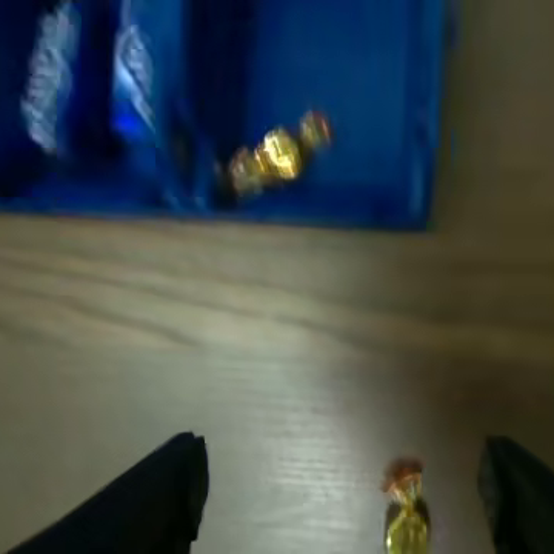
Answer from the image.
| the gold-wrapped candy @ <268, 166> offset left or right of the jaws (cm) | left by 4.4 |
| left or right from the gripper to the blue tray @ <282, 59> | left |
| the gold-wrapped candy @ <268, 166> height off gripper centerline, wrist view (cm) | up by 0.6 |
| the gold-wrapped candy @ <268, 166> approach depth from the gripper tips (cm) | 17.2 |
